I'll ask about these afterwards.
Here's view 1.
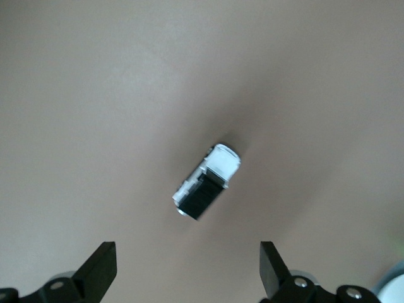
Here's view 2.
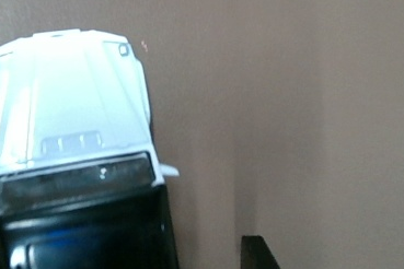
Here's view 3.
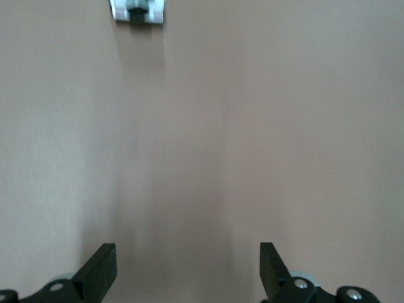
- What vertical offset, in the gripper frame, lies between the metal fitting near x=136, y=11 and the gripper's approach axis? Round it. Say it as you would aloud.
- up by twenty centimetres
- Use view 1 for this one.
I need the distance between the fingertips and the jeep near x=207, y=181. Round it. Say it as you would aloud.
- twenty-one centimetres
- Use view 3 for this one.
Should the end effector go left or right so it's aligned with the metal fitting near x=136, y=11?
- left
